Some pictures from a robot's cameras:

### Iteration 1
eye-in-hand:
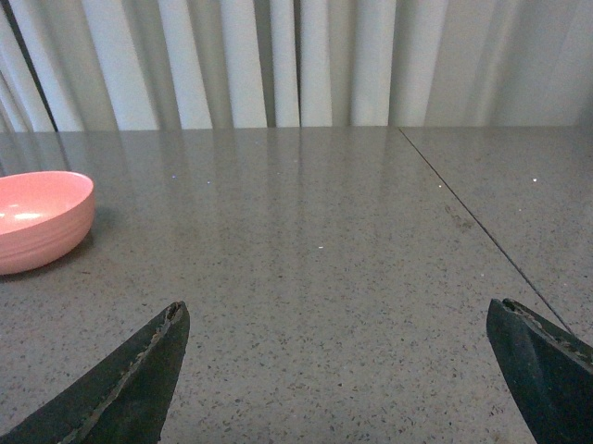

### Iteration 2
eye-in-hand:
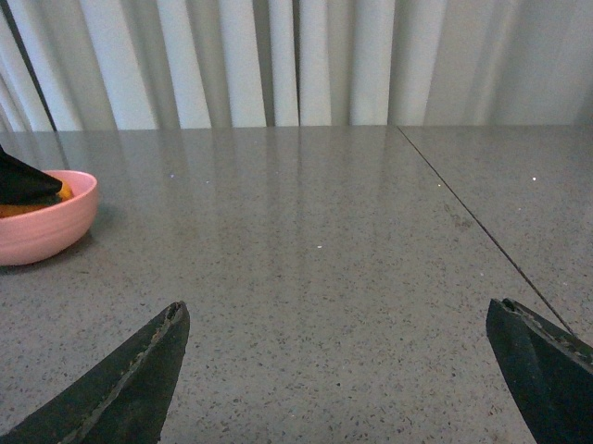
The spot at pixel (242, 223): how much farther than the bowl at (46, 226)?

roughly 4.0in

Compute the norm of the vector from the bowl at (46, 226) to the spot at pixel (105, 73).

roughly 18.8in

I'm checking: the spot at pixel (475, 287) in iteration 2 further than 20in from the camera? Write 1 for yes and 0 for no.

0

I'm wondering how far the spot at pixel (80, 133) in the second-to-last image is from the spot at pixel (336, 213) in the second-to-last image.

roughly 21.2in

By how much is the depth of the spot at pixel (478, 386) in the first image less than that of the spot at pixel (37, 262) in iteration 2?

4.2in

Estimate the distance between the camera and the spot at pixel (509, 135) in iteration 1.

roughly 26.1in

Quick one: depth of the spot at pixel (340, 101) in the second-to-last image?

roughly 27.5in

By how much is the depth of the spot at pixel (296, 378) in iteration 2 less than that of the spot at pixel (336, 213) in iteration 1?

7.2in

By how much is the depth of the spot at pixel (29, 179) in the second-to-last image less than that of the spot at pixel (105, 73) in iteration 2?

11.3in

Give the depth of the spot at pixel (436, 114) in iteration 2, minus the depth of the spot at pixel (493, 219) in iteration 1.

12.7in

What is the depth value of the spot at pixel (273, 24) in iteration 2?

roughly 23.7in

